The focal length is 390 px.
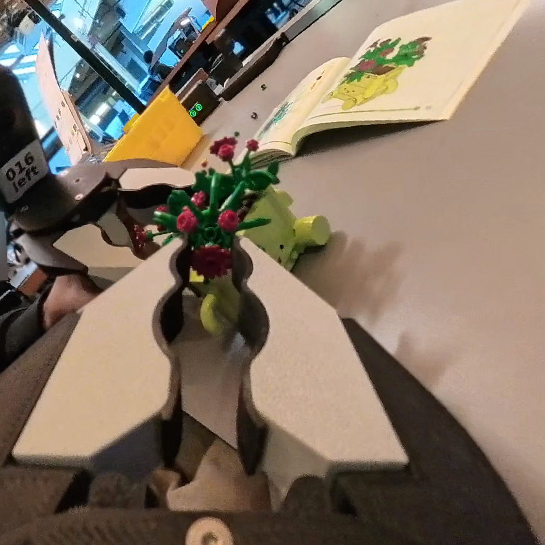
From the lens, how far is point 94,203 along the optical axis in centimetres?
24.9

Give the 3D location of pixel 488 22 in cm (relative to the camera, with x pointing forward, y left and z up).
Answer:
(24.0, -11.5, 13.8)

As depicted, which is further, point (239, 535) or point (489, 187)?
point (489, 187)

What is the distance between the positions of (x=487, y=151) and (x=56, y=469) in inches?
7.42

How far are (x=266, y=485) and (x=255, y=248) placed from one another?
0.09m

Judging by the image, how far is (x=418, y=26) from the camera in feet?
0.90

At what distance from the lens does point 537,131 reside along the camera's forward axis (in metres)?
0.17

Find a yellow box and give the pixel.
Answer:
(159, 130)

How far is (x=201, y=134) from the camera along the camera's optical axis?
0.70 metres

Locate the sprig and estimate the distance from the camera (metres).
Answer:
[208,228], 0.147 metres

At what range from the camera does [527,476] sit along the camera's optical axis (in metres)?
0.10

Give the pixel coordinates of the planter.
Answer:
(275,221)

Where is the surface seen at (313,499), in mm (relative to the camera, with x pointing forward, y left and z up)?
(59, -5, -33)

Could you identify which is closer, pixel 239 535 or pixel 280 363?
pixel 239 535

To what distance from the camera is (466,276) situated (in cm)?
14.5

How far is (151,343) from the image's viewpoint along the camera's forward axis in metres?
0.08

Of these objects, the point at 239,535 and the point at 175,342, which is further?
the point at 175,342

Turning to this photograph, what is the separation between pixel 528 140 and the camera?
0.17 meters

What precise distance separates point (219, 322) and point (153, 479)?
3.40 inches

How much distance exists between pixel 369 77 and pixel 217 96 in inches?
26.13
